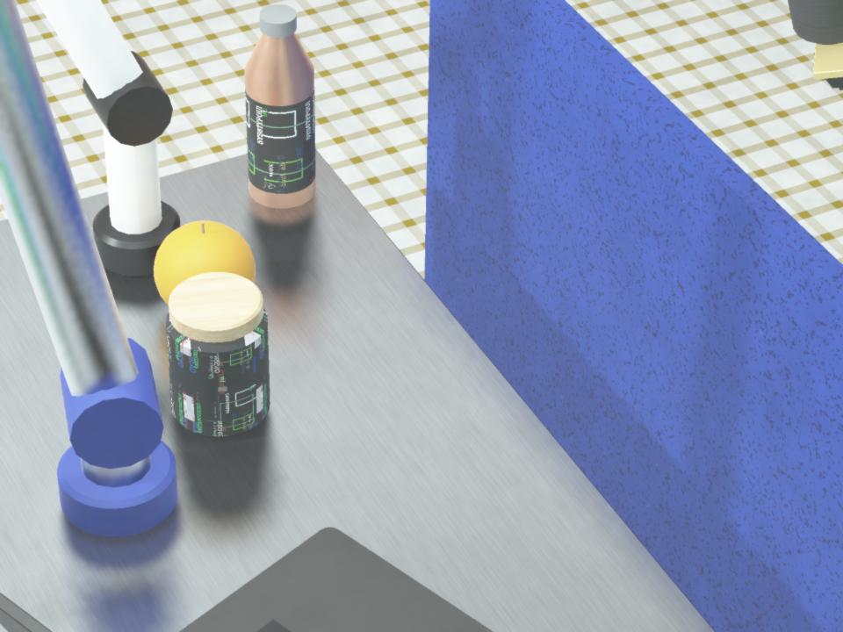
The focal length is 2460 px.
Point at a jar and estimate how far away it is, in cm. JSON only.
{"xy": [218, 355], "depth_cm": 177.9}
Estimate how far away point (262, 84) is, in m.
1.990
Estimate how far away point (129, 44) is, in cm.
374.4
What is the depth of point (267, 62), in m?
1.985
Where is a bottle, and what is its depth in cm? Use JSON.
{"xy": [280, 113], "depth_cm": 200.4}
